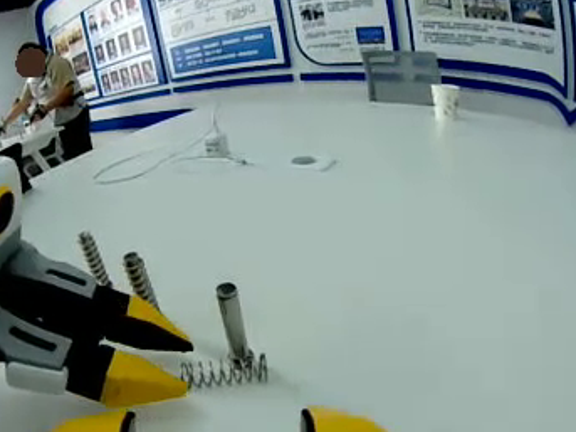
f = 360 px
1. Let me know whether the spot at (x=187, y=103) is farther from the camera than 2000 millimeters.
yep
2. how far away is the spot at (x=351, y=179) from the camera in this shot
Roughly is fine.
roughly 469 millimeters
3. Range to the spot at (x=178, y=34)? Roughly is fine.
roughly 2633 millimeters
4. Tell me how far into the scene the spot at (x=256, y=268) sits, measured from the camera. Roughly is fine.
roughly 300 millimeters
